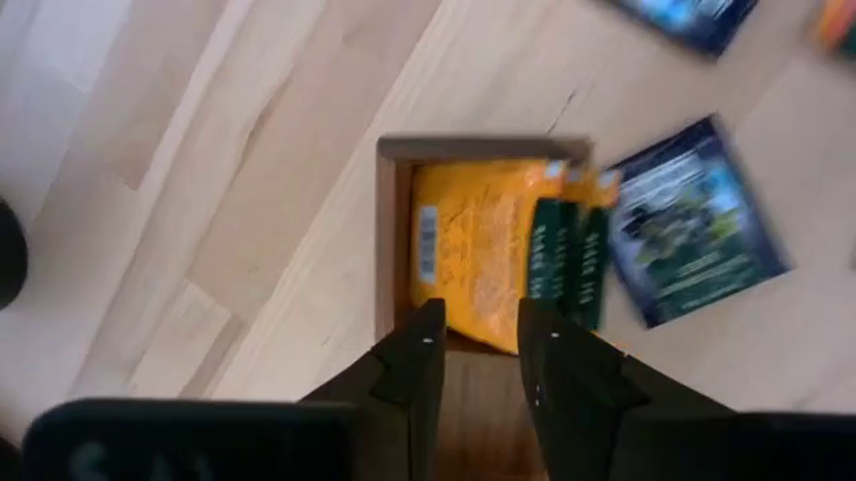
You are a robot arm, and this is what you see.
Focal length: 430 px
How far off is the orange sachet at 471,261 from the hand's fingertips? No need to be exact.
=> Around 5cm to the orange sachet at 471,261.
